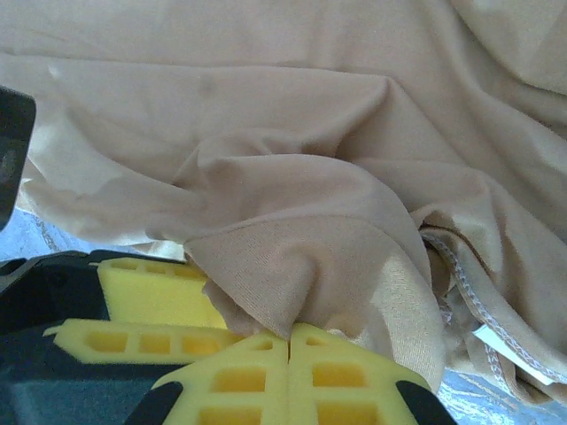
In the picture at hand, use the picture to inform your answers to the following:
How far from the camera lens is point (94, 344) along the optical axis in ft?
0.277

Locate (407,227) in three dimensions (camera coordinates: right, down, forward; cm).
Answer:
(3.7, 0.5, 10.4)

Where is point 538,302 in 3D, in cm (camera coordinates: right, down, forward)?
(8.3, 2.9, 11.2)

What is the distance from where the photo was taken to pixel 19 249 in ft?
1.045

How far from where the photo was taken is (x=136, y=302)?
13.3cm

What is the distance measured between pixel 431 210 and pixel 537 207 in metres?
0.047

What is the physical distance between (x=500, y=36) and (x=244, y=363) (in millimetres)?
145

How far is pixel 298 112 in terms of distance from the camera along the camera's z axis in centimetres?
16.7

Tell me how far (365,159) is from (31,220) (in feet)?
1.007

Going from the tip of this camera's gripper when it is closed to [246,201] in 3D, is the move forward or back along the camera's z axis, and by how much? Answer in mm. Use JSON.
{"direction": "forward", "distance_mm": 37}

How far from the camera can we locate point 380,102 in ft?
0.491

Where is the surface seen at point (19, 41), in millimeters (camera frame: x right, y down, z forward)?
(-218, -141, 282)

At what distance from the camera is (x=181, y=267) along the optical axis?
0.462 feet

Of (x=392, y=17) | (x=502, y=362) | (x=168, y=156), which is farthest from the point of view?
(x=168, y=156)

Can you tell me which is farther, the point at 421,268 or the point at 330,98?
the point at 330,98

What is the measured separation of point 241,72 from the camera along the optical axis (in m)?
0.181

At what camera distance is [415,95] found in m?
0.147

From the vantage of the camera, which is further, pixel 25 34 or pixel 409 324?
pixel 25 34

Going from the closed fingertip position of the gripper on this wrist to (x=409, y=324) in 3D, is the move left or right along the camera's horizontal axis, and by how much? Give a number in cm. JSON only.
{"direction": "right", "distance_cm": 3.4}

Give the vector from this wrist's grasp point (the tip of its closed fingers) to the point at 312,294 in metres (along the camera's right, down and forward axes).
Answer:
(0.006, -0.014, -0.002)

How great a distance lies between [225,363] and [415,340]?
0.056 m

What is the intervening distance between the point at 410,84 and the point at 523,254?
0.081 meters

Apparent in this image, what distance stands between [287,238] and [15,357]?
67 mm

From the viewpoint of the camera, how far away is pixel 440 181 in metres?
0.124

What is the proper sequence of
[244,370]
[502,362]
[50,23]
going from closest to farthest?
[244,370] → [502,362] → [50,23]

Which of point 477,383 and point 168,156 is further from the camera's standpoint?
point 168,156

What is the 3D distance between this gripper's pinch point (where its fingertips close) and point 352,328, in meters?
0.018
